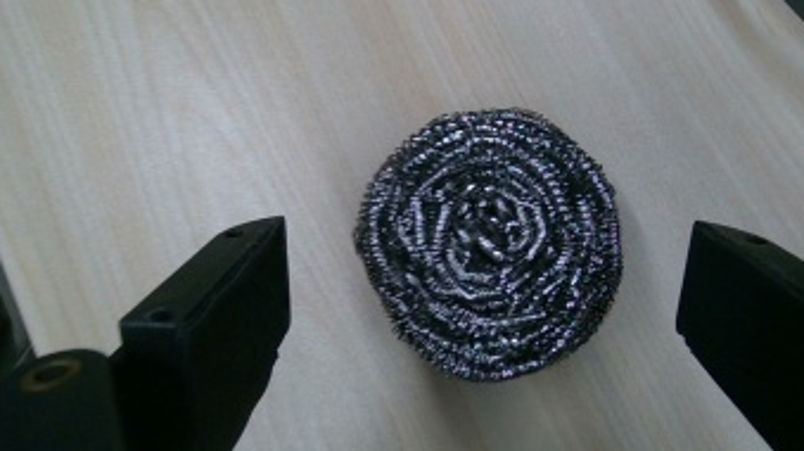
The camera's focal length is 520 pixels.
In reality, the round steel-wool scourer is 5.4 centimeters wide.
